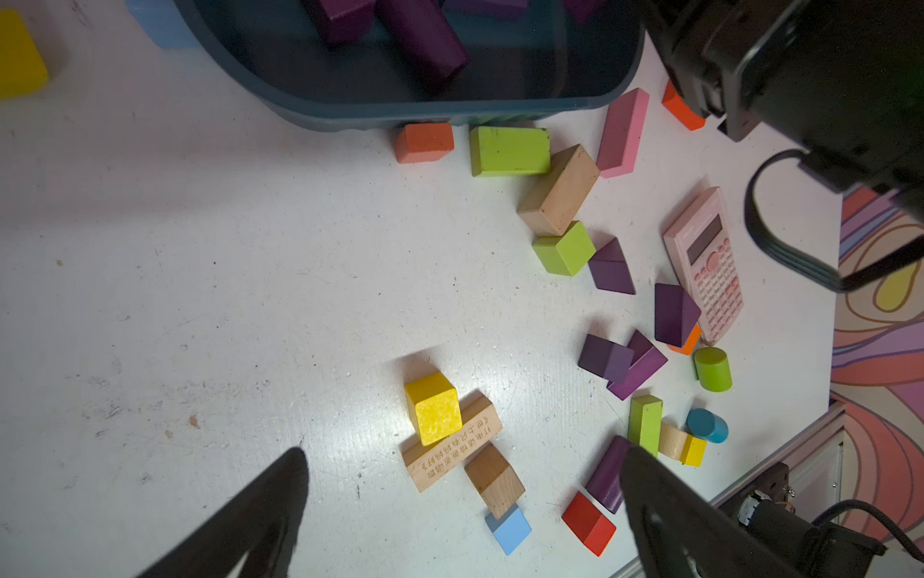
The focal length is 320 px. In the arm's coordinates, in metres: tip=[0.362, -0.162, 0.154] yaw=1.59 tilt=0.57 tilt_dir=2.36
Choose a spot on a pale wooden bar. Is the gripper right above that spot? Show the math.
Pale wooden bar: at (452, 442)
Going straight down, the gripper lands at: (378, 348)
Offset right in the picture ~ 0.049 m
Offset up in the picture ~ -0.068 m
Picture right, in the arm's axes = (cos(yaw), sin(yaw)) = (cos(1.59), sin(1.59)) = (-0.019, 1.000)
Picture up, in the arm's axes = (-sin(yaw), cos(yaw)) = (-1.000, -0.019)
Move = offset right * picture right + offset up * picture up = 0.049 * (-0.019, 1.000) + (-0.068) * (-1.000, -0.019) = (0.067, 0.050) m
Target = tip + move = (0.362, -0.162) + (0.067, 0.050) = (0.429, -0.112) m
Length of the move = sqrt(0.067**2 + 0.050**2) = 0.084 m
Lined up (within 0.02 m)? 0.084 >= 0.02, so no
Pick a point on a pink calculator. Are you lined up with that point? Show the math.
Pink calculator: at (707, 262)
Going straight down, the gripper lands at: (378, 348)
Offset right in the picture ~ 0.330 m
Offset up in the picture ~ 0.050 m
Picture right, in the arm's axes = (cos(yaw), sin(yaw)) = (cos(1.59), sin(1.59)) = (-0.019, 1.000)
Picture up, in the arm's axes = (-sin(yaw), cos(yaw)) = (-1.000, -0.019)
Move = offset right * picture right + offset up * picture up = 0.330 * (-0.019, 1.000) + 0.050 * (-1.000, -0.019) = (-0.056, 0.329) m
Target = tip + move = (0.362, -0.162) + (-0.056, 0.329) = (0.306, 0.167) m
Length of the move = sqrt((-0.056)**2 + 0.329**2) = 0.334 m
Lined up (within 0.02 m)? 0.334 >= 0.02, so no
